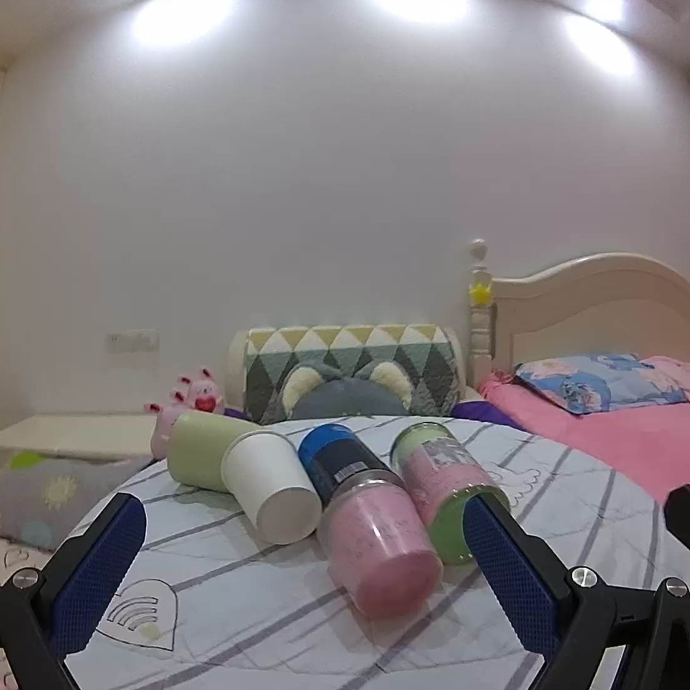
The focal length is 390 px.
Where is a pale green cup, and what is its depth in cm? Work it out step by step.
Location: (202, 457)
Endpoints: (204, 488), (219, 414)
Size in pixels = sqrt((219 - 204)**2 + (488 - 414)**2) = 76 px
Real size ~ 7.4 cm
Distance = focal length * real size / size in pixels = 390 * 7.4 / 76 = 38.0 cm
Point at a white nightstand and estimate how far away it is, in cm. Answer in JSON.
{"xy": [74, 439], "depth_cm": 120.3}
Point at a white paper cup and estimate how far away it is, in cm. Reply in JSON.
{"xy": [273, 495], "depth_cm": 26.2}
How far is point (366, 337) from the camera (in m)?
1.205
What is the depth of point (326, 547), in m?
0.232
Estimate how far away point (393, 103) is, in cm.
108.1
